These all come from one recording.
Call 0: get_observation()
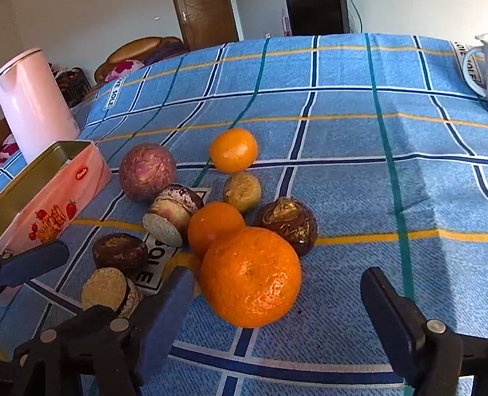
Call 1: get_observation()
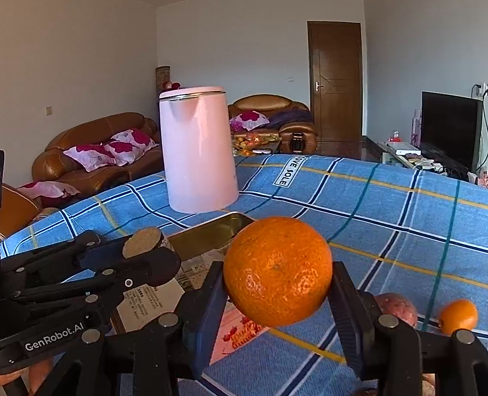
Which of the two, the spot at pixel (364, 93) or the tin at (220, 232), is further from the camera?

It would be the spot at pixel (364, 93).

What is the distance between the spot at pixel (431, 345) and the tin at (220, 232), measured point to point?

~31.1 cm

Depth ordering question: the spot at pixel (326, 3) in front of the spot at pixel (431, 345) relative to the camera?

No

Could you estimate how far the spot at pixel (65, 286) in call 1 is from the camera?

Somewhere near 11.5 cm.

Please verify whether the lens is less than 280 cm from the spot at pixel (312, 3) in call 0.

Yes

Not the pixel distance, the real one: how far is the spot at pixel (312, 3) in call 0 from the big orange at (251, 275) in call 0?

They're about 188.4 cm apart.

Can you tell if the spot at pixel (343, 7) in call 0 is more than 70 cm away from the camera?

Yes

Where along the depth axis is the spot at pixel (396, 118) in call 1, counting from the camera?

The depth is 273.6 cm.

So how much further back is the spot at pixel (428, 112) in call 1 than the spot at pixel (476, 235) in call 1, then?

Approximately 134.8 cm.

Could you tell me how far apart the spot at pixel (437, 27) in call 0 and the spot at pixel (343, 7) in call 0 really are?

Somewhere around 56.7 cm.

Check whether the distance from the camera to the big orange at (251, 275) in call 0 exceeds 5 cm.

Yes

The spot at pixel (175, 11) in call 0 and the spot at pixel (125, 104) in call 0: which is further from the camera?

The more distant is the spot at pixel (175, 11) in call 0.

